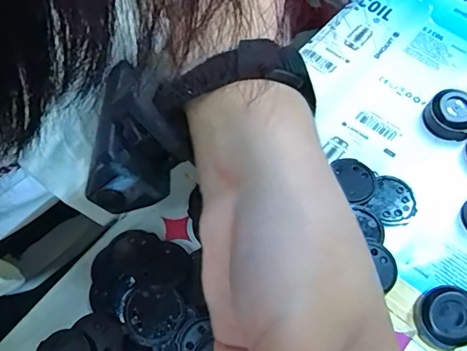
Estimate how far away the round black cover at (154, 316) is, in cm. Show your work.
Edge pixels: (123, 314), (186, 314)
True size: about 3.1 cm
Size in the image = 186 - 123 = 63 px
Focal length: about 440 px
Depth = focal length * true size / size in the image = 440 * 3.1 / 63 = 21.7 cm
